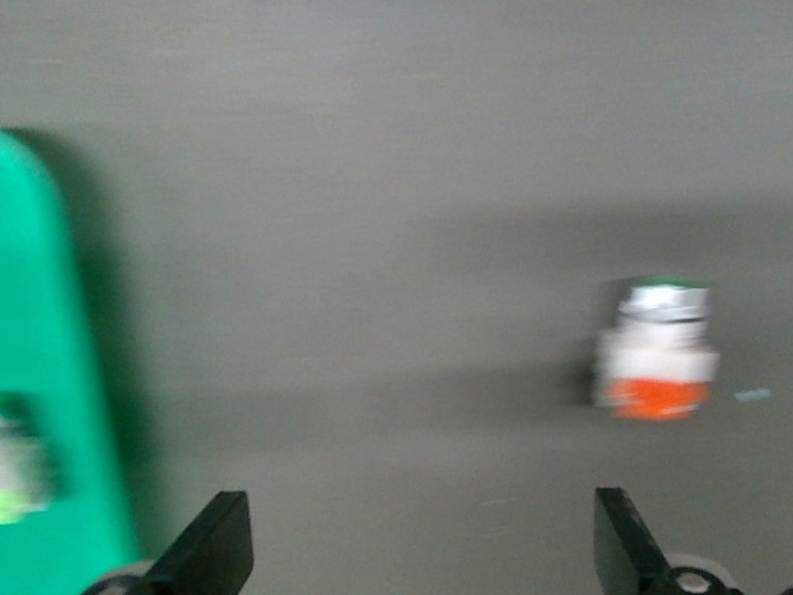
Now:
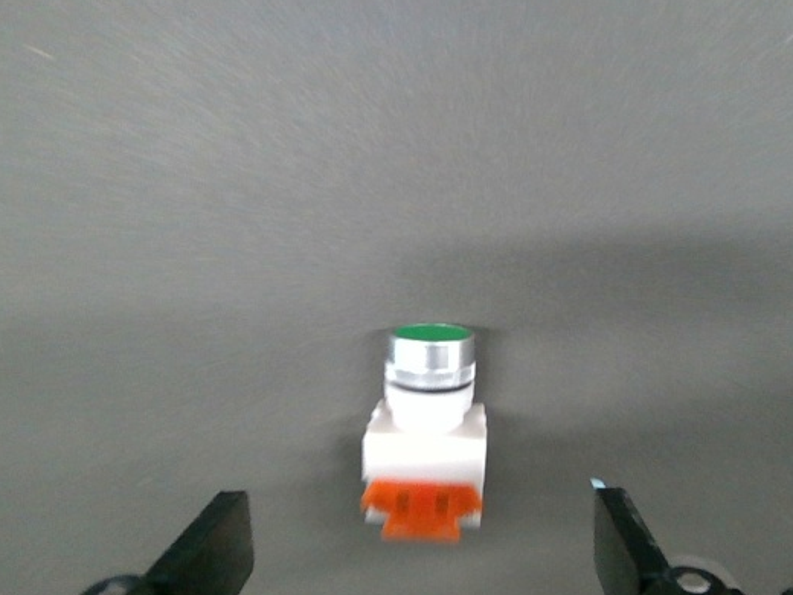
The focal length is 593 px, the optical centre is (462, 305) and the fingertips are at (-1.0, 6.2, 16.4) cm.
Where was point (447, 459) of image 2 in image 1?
[681, 366]
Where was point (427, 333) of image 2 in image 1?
[668, 282]
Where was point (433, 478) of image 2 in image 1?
[668, 379]
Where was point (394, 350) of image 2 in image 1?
[631, 294]
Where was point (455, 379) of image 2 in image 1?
[690, 313]
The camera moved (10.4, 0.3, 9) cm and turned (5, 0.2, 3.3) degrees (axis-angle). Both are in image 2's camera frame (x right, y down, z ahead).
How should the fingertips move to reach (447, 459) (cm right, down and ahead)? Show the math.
Same point in image 1: (681, 366)
Lens distortion: small
With the camera's turn undone = (681, 366) rotated by (-5, -0.2, -3.3) degrees = (686, 406)
Shift in x = 686 - 447 = 239 px
Pixels from centre = 686 - 462 = 224 px
Depth = (focal length * move right - pixels from centre * move ahead) / shift = (593 * 10.4 - 224 * 9) / 239 = (6167.2 - 2016) / 239 = 4151.2 / 239 = 17.4 cm
Right of the camera = (x - centre x) * depth / focal length = (447 - 462) * 17.4 / 593 = -0.4 cm
Down from the camera = (y - centre y) * depth / focal length = (459 - 305) * 17.4 / 593 = 4.5 cm
From the fingertips = (right, down, depth) - fingertips = (-0.4, 4.5, 17.4) - (-1.0, 6.2, 16.4) = (0.6, -1.7, 1.0) cm
Would the fingertips close on that exact spot? maybe
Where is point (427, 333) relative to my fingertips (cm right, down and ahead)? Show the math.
Same point in image 1: (668, 282)
Lens distortion: small
With the camera's turn undone = (668, 282) rotated by (-5, -0.2, -3.3) degrees = (665, 322)
Shift in x = 665 - 427 = 238 px
Pixels from centre = 665 - 462 = 203 px
Depth = (focal length * move right - pixels from centre * move ahead) / shift = (593 * 10.4 - 203 * 9) / 238 = (6167.2 - 1827) / 238 = 4340.2 / 238 = 18.2 cm
Right of the camera = (x - centre x) * depth / focal length = (427 - 462) * 18.2 / 593 = -1.1 cm
Down from the camera = (y - centre y) * depth / focal length = (333 - 305) * 18.2 / 593 = 0.9 cm
From the fingertips = (right, down, depth) - fingertips = (-1.1, 0.9, 18.2) - (-1.0, 6.2, 16.4) = (-0.1, -5.3, 1.8) cm
Would the fingertips close on that exact spot? no
